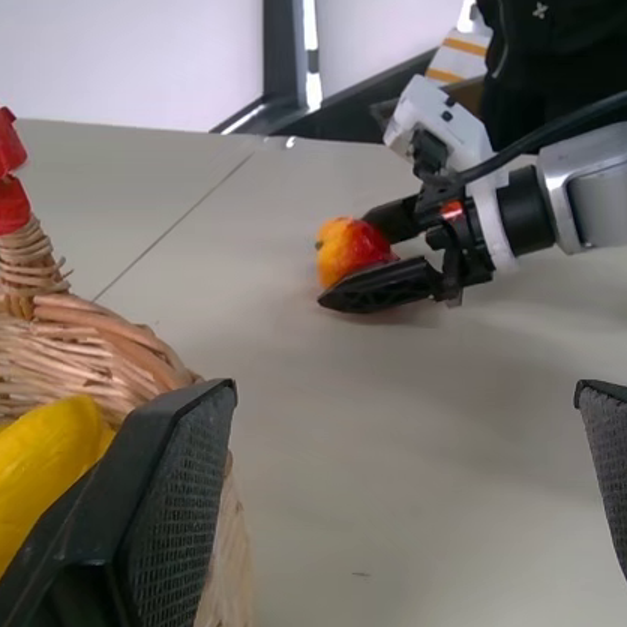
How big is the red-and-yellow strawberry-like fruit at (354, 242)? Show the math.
True span ≈ 4.1 cm
Opposite edges: (317, 258), (379, 233)
Span in pixels = sqrt((379 - 317)^2 + (258 - 233)^2) = 67 px
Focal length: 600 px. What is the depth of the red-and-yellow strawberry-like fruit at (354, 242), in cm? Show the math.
Depth = focal length * true span / span in pixels = 600 * 4.1 / 67 = 36.7 cm
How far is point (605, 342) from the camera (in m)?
0.337
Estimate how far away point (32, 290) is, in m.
0.184
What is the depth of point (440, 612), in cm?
21.1
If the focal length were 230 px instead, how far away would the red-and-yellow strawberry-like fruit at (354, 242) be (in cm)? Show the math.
Depth = focal length * true span / span in pixels = 230 * 4.1 / 67 = 14.1 cm
